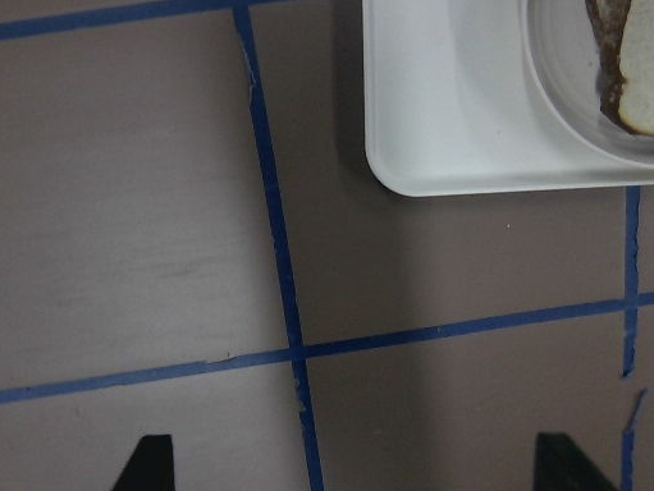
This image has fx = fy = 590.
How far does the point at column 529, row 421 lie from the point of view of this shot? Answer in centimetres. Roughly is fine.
45
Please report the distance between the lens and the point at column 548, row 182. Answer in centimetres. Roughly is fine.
39
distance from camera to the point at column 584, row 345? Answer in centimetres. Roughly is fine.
44
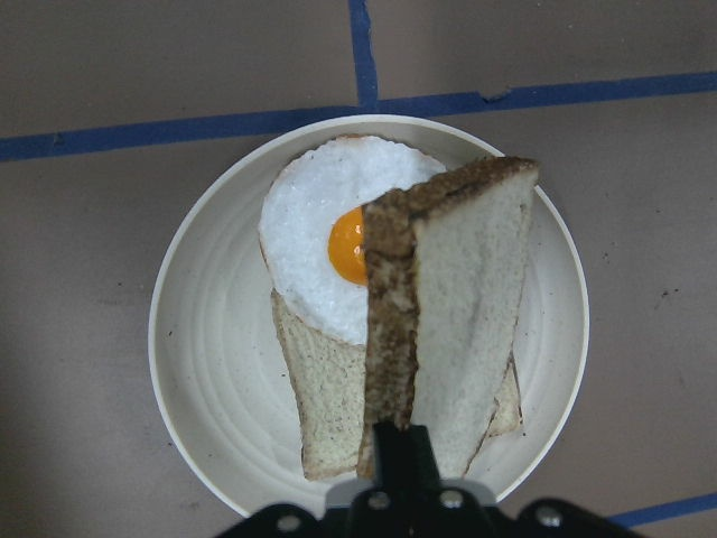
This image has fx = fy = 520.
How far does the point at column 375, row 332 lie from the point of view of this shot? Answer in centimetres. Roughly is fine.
15
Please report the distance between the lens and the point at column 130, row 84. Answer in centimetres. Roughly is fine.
23
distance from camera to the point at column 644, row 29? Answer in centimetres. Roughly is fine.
26
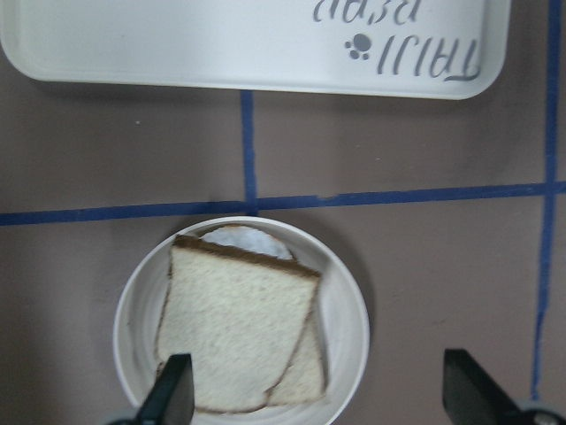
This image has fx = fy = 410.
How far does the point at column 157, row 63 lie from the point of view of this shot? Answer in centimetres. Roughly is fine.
32
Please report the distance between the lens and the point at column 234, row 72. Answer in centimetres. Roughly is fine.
32
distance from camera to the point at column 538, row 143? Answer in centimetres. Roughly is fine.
33
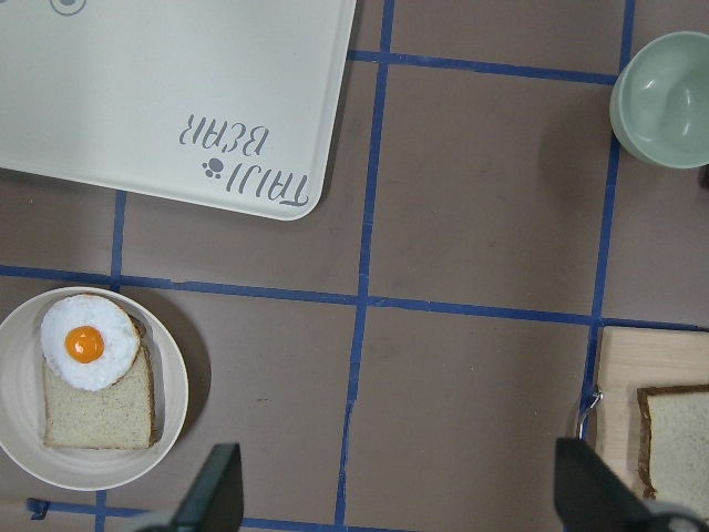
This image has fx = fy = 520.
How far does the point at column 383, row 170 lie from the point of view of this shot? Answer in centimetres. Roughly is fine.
51
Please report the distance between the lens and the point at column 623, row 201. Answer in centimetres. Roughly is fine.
51
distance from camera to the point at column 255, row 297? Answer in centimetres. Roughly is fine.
51
